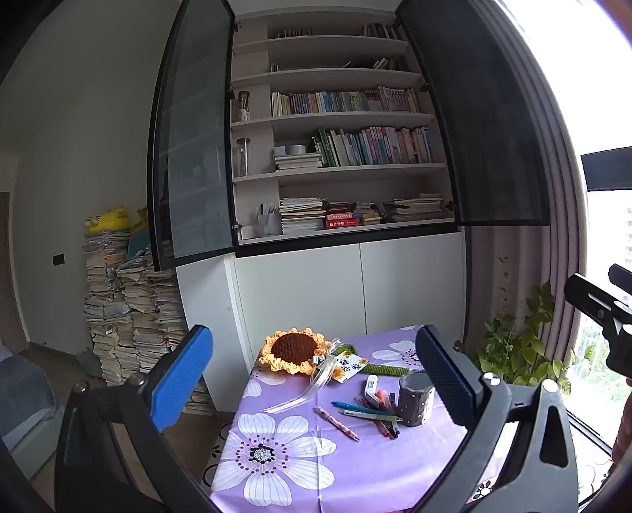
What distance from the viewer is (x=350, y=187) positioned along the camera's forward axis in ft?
4.13

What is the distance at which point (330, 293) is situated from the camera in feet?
3.26

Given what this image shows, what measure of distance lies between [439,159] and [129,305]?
1775 millimetres

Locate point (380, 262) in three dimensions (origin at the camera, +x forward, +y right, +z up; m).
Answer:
(0.992, 0.266, -0.019)

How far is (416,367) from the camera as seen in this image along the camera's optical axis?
0.55 meters

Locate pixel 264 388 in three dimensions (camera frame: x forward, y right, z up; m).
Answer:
(0.549, -0.137, -0.334)

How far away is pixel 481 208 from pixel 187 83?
1.21 m

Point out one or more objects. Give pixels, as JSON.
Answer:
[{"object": "white wall", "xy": [79, 138]}]

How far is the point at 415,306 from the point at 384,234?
357 mm

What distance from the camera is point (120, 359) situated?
1.00 m

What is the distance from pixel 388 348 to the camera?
0.69m

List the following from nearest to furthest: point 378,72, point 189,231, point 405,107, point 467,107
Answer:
point 189,231 < point 467,107 < point 378,72 < point 405,107

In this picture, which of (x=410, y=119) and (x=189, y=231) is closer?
(x=189, y=231)

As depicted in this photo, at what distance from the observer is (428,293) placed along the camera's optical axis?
1.02m

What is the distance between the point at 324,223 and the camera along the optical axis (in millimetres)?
1007

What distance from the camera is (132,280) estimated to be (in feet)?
3.17

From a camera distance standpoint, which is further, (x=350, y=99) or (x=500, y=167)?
(x=350, y=99)

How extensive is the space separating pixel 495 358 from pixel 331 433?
64.0cm
